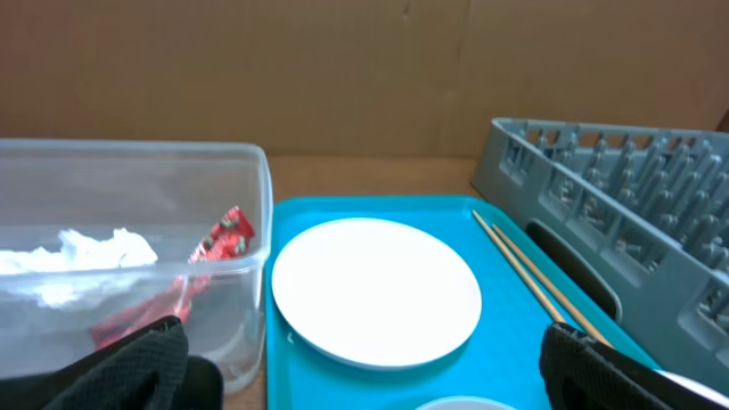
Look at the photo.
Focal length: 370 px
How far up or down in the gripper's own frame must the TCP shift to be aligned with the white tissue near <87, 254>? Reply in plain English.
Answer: In the tool frame, the vertical correction needed to align with the white tissue near <87, 254> is 0.089 meters down.
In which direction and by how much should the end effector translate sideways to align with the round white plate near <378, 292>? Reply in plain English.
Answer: The sideways correction needed to align the end effector with the round white plate near <378, 292> is 0.012 meters right.
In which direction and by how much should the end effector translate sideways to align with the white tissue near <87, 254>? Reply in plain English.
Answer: The sideways correction needed to align the end effector with the white tissue near <87, 254> is 0.219 meters left.
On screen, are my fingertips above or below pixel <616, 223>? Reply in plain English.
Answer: The fingertips appear below pixel <616, 223> in the 2D image.
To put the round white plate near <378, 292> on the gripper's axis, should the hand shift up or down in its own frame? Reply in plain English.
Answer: In the gripper's frame, pointing straight at the round white plate near <378, 292> requires the gripper to move down.
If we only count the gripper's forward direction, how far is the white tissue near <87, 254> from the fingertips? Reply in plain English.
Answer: Moving straight along its axis, the tool tip reaches the level of the white tissue near <87, 254> after 0.170 meters.
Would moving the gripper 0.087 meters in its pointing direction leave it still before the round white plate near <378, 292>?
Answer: yes
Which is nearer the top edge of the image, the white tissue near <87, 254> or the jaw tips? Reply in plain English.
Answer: The white tissue near <87, 254> is closer to the top edge than the jaw tips.
